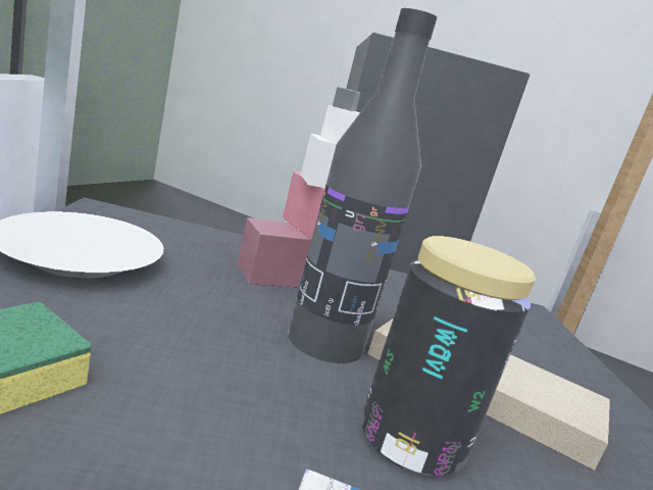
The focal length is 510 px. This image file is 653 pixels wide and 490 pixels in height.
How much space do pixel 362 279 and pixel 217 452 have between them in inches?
7.31

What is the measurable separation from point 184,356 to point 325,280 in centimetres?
13.4

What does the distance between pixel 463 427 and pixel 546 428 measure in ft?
0.418

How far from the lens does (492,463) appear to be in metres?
0.382

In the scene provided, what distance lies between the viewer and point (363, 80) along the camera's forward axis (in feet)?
5.239

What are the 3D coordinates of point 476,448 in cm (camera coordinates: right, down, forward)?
(11.5, 15.6, 39.5)

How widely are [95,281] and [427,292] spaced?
33.4 centimetres

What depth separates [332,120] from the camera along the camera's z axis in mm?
570

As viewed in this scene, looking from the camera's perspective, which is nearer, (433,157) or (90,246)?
(90,246)

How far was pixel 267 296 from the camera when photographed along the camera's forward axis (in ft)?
1.837

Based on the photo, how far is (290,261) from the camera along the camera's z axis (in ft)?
1.932

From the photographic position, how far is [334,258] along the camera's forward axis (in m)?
0.435

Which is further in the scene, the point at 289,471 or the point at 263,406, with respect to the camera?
the point at 263,406

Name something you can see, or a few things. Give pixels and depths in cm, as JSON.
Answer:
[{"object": "block", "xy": [346, 99], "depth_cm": 56.2}, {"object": "bottle", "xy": [363, 207], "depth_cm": 41.8}, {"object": "plate", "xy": [74, 243], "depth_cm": 55.1}]

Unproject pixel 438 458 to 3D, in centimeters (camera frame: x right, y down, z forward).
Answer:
(7.4, 14.1, 34.0)

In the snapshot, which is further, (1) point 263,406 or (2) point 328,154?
(2) point 328,154

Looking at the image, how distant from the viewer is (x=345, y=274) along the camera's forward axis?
1.426 ft

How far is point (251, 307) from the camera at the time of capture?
52.3cm
